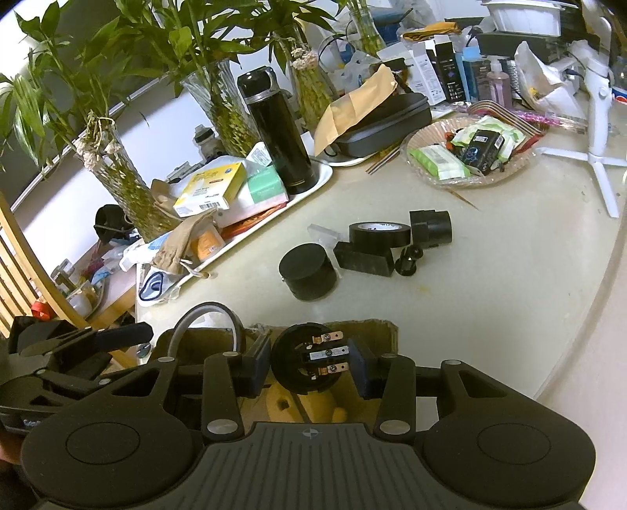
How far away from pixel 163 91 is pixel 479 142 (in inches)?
40.30

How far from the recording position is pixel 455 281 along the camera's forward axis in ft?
0.938

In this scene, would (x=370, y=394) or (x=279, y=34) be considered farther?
(x=279, y=34)

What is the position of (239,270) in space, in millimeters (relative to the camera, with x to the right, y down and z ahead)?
(-109, -4, 442)

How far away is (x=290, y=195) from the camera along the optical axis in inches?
20.96

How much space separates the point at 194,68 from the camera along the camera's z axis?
1.413 ft

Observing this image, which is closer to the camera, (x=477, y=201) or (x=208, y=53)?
(x=477, y=201)

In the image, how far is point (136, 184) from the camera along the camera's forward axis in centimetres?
51.1

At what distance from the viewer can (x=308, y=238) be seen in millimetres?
433

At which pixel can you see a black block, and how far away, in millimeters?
(365, 259), 323 millimeters

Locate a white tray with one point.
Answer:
(323, 176)

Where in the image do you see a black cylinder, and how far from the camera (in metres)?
(308, 271), 0.316 metres

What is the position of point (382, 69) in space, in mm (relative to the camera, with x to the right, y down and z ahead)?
(135, -381, 444)

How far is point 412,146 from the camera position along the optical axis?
463 mm

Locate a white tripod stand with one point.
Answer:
[600, 118]

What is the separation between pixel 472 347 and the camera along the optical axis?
0.231 m

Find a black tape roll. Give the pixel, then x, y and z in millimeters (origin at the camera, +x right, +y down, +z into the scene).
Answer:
(379,235), at (75, -40, 313)

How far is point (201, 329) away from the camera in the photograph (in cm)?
26.0

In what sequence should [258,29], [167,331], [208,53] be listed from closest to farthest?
[167,331] < [208,53] < [258,29]

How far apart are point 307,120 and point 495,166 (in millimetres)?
469

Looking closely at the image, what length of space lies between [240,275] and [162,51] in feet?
1.509

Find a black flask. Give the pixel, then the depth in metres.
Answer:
(280, 133), 0.457 metres

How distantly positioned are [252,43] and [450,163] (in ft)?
1.481
